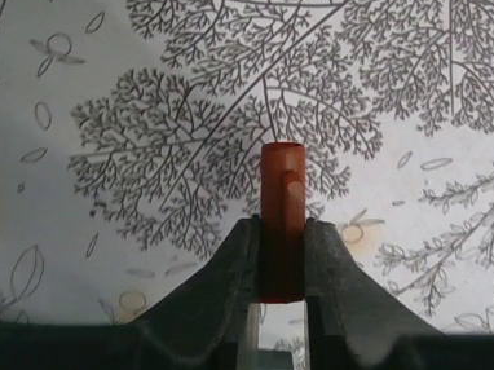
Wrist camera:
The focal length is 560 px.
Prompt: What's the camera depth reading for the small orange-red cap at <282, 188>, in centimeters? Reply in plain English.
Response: I'd estimate 12.9 centimetres.

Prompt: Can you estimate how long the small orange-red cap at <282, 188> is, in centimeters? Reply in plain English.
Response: Roughly 3.7 centimetres at its longest.

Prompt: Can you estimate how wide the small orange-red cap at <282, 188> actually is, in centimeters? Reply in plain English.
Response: About 1.1 centimetres.

